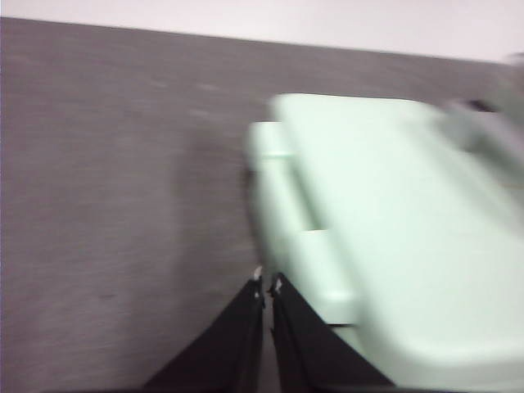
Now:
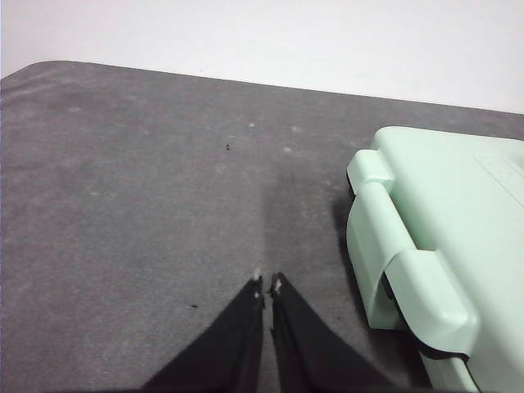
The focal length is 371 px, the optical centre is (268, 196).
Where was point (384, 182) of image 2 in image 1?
[285, 159]
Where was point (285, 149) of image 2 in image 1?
[197, 112]
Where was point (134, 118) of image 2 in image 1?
[25, 85]
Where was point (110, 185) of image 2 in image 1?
[6, 171]
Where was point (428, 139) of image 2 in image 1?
[327, 109]
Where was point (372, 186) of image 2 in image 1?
[275, 163]
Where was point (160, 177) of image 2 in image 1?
[62, 156]
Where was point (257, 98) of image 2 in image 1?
[165, 51]
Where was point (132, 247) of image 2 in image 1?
[39, 241]
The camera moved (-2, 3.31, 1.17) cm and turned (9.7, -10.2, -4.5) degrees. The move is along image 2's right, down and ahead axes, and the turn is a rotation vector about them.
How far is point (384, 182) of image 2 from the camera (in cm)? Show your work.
Same point in image 1: (285, 159)
Lens distortion: small
Without the rotation = (285, 159) rotated by (-9.7, 10.2, 4.5) degrees = (353, 226)
Parallax in y = 226 - 182 = 44 px
Pixels from centre = 226 - 196 = 30 px
Depth = (focal length · move down - pixels from centre · move ahead) / parallax = (371 · 3.31 - 30 · 1.17) / 44 = (1228.01 - 35.1) / 44 = 1192.91 / 44 = 27.1 cm
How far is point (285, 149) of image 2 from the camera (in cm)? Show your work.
Same point in image 1: (197, 112)
Lens distortion: small
Without the rotation = (197, 112) rotated by (-9.7, 10.2, 4.5) degrees = (269, 175)
Parallax in y = 175 - 149 = 26 px
Pixels from centre = 175 - 196 = -21 px
Depth = (focal length · move down - pixels from centre · move ahead) / parallax = (371 · 3.31 - (-21) · 1.17) / 26 = (1228.01 - (-24.57)) / 26 = 1252.58 / 26 = 48.2 cm
